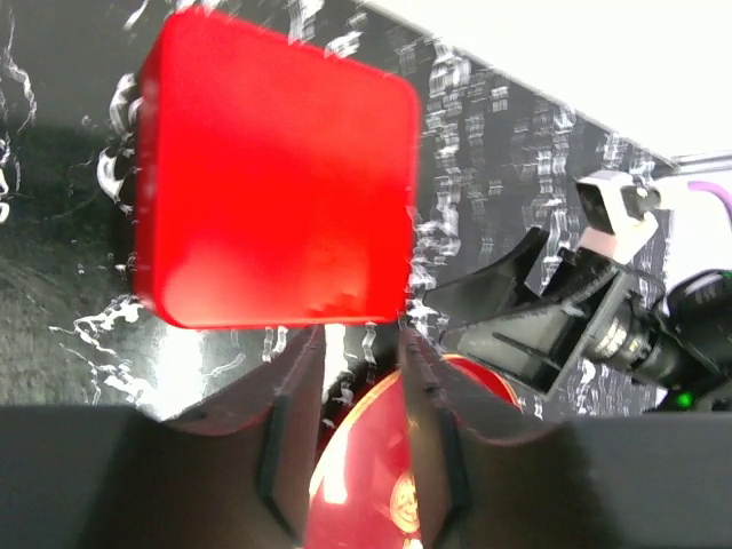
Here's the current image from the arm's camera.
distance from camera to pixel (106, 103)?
280 mm.

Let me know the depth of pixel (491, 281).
390 mm.

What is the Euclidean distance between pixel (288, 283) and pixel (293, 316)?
22 mm.

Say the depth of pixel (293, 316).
292 mm.

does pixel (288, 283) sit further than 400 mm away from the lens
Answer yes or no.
No.

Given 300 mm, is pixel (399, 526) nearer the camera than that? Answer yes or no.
No.

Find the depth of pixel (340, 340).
394 mm.

